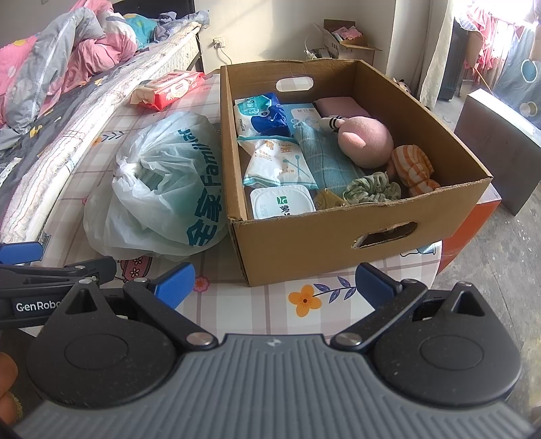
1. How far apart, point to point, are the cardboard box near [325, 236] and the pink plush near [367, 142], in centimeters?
16.9 centimeters.
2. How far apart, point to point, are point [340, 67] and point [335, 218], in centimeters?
38.9 centimeters.
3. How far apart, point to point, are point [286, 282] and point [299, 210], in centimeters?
7.9 centimeters.
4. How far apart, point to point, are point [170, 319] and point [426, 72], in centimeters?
176.8 centimeters.
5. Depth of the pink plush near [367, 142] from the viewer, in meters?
0.306 meters.
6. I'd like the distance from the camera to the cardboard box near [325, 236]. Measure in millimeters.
203 millimeters.
